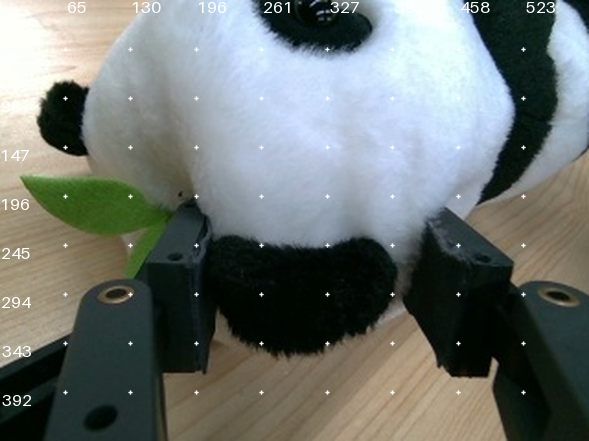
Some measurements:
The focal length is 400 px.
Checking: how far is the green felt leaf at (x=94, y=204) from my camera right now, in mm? 109
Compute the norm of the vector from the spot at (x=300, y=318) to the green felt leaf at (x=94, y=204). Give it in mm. 68
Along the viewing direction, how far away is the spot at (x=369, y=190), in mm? 84
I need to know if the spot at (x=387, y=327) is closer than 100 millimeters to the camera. no
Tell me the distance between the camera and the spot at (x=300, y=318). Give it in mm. 82
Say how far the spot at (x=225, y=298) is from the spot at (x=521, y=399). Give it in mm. 55
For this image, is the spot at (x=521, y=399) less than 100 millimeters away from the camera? yes
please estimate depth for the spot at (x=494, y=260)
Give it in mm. 75
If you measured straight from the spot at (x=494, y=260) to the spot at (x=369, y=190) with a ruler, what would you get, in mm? 27
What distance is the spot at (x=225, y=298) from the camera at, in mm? 83
